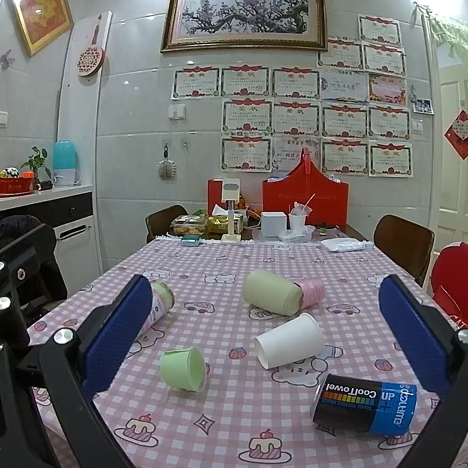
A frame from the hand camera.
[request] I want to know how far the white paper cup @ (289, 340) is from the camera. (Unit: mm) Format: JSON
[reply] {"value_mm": 364}
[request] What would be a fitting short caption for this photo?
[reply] Gripper above scattered cups
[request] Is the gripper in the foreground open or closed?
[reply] Wide open
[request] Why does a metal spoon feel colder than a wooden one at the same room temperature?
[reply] Metal conducts heat away from your hand faster than wood does.
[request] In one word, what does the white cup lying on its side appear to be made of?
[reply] Paper
